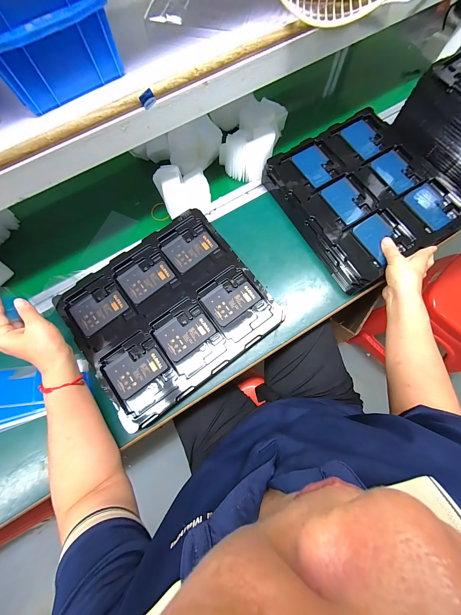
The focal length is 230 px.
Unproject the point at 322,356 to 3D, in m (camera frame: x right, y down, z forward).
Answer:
(0.202, 0.109, 0.494)

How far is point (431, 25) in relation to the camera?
1.929 feet

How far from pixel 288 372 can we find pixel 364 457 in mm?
315

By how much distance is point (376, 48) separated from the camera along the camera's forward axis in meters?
0.692

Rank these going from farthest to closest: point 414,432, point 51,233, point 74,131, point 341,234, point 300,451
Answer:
point 51,233, point 341,234, point 74,131, point 300,451, point 414,432

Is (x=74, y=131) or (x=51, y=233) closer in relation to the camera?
(x=74, y=131)

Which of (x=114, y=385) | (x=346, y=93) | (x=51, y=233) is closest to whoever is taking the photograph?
(x=114, y=385)

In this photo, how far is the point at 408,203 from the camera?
0.459 metres

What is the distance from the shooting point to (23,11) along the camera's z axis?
21.3cm

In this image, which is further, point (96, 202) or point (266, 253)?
point (96, 202)

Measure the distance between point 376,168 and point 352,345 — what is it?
807mm

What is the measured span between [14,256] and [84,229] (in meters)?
0.152

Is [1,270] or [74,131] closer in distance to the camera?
[74,131]

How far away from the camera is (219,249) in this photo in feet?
1.461

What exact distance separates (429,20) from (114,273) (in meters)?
0.965

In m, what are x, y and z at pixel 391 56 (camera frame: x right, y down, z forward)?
(0.458, -0.710, 0.677)

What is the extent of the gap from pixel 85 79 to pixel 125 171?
291 millimetres

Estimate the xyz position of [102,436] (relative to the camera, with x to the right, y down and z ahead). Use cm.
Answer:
(-20.0, 20.3, 35.3)

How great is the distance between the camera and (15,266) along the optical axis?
50.0cm

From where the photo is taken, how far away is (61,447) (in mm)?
318

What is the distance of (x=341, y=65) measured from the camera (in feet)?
2.541

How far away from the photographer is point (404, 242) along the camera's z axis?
17.00 inches

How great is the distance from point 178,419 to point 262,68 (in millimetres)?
684
